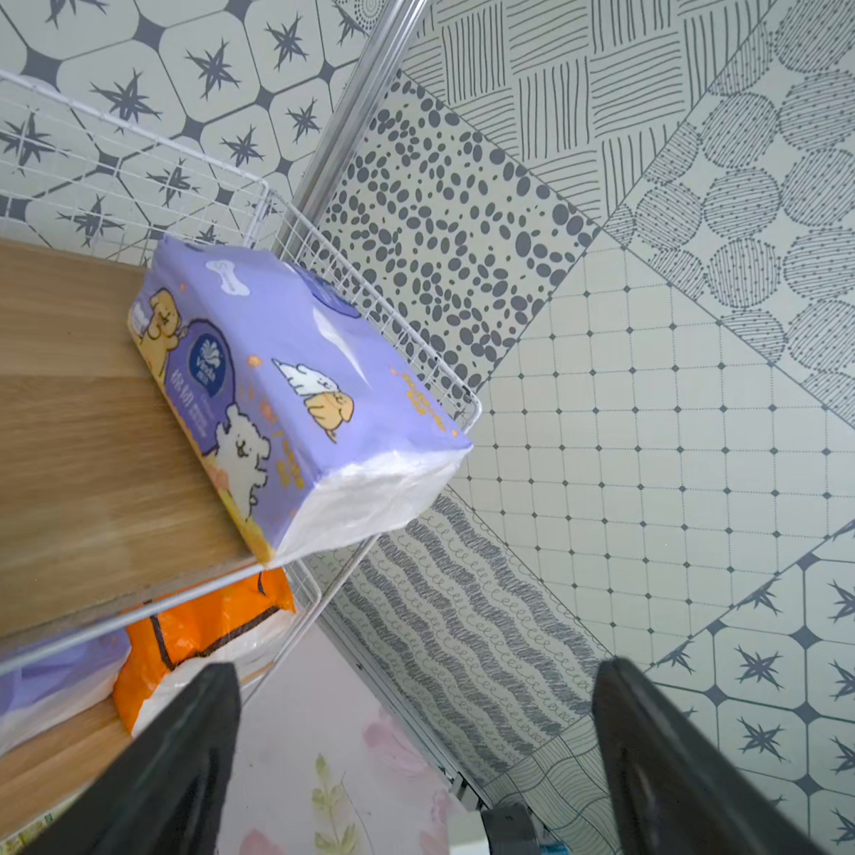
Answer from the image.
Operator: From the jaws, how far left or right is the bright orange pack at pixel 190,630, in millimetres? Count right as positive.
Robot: -117
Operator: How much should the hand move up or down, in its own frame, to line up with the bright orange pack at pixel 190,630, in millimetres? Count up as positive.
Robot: -116
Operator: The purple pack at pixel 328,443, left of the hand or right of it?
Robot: left
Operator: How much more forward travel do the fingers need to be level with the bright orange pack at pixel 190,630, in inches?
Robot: 4.4
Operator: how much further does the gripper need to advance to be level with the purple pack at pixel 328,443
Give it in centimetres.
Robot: 7.6
